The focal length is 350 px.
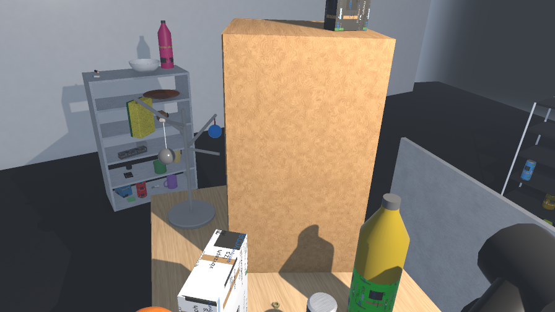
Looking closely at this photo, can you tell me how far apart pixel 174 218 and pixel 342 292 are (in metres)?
0.513

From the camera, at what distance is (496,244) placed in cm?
44.6

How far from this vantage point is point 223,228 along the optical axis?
101.1cm

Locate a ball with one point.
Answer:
[214,131]

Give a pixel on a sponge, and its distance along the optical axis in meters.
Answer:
(140, 118), 0.981 meters

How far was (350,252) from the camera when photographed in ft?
2.765

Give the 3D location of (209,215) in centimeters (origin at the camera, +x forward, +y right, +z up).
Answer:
(104.2, -20.1, -17.6)

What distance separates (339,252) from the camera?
842 mm

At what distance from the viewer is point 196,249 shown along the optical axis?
927 mm

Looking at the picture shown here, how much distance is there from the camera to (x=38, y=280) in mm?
1871

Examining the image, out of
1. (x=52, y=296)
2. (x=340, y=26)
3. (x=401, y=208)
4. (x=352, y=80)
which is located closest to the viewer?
(x=352, y=80)

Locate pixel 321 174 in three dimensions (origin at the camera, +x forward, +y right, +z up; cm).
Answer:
(74.7, 9.4, -4.0)

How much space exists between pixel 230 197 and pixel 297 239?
0.192 m

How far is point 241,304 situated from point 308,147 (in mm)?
336

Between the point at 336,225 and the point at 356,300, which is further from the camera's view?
the point at 336,225

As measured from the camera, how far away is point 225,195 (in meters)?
1.166

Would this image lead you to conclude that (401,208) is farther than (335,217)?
Yes

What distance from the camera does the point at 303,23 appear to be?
0.849 metres

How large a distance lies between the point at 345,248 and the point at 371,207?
1.873 meters

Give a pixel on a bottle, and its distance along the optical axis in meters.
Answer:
(379, 259), 0.611 meters
